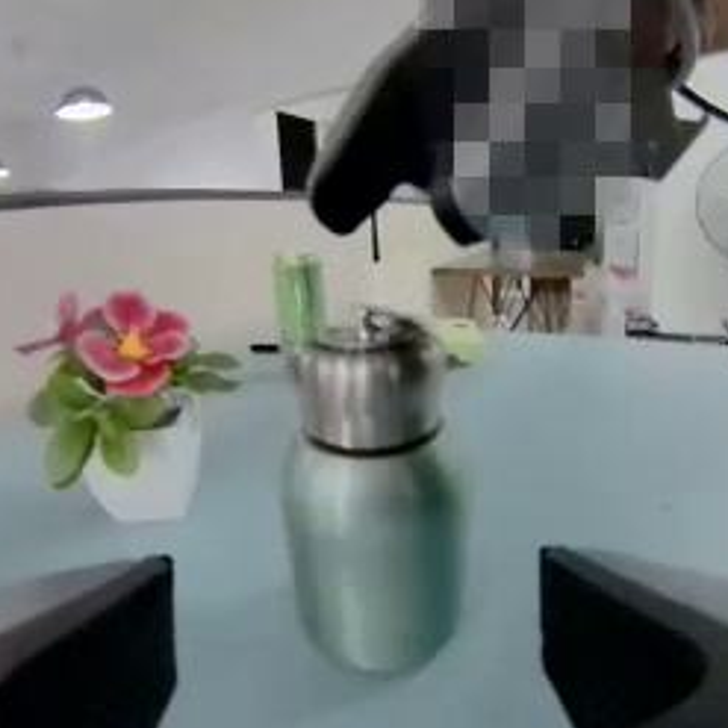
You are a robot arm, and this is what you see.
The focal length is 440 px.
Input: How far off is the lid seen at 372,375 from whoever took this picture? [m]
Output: Roughly 0.129 meters.
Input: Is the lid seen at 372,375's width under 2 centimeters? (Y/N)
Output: N.
